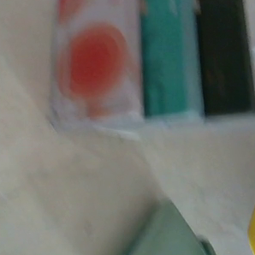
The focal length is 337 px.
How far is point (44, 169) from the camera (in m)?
0.211
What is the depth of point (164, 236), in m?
0.231
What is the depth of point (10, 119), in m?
0.205
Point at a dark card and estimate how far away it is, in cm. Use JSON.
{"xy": [226, 51], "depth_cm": 19.7}
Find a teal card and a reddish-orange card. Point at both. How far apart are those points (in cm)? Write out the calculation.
Teal card: pixel (171, 55), depth ≈ 19.7 cm
Reddish-orange card: pixel (96, 59), depth ≈ 20.8 cm
Offset in the image plane ≈ 4.4 cm
Depth offset = 20.8 − 19.7 = 1.1 cm
Total distance = √(offset in the image plane² + depth offset²) = √(4.4² + 1.1²) = 4.5 cm
